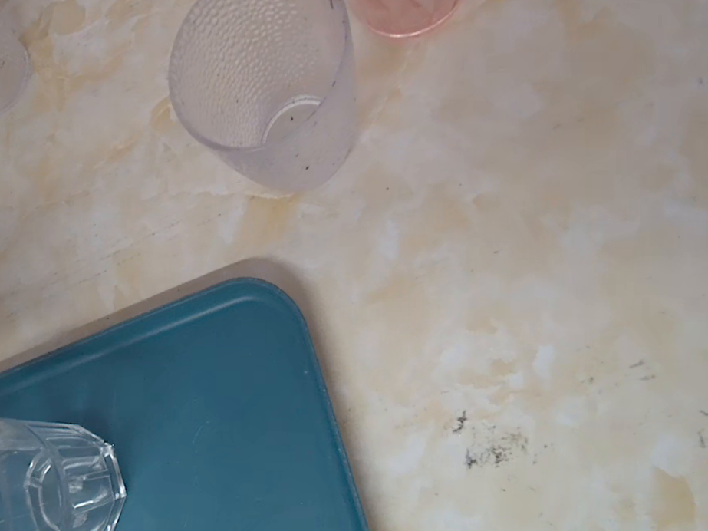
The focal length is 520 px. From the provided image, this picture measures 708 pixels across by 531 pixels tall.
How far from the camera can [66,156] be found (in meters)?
0.309

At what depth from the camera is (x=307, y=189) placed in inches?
10.76

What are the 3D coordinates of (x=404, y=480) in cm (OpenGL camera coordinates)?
(2.2, -9.3, -23.9)

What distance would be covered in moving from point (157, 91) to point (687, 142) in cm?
26.5

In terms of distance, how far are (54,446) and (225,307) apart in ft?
0.347

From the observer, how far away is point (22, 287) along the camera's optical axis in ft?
0.965

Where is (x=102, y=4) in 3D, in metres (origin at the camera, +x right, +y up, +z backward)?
(-0.165, 0.158, -0.328)

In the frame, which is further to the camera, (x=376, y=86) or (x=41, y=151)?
(x=41, y=151)

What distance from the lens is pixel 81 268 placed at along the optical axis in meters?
0.290

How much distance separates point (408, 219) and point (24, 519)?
0.216 m

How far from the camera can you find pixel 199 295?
265mm

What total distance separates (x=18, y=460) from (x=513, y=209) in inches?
9.63

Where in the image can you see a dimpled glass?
(261, 80)

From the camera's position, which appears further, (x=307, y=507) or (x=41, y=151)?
(x=41, y=151)

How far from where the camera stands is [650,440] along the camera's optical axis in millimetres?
231

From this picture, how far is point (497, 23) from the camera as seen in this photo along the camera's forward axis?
281 mm

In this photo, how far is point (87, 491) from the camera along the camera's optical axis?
225 millimetres

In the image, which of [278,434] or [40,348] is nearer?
[278,434]
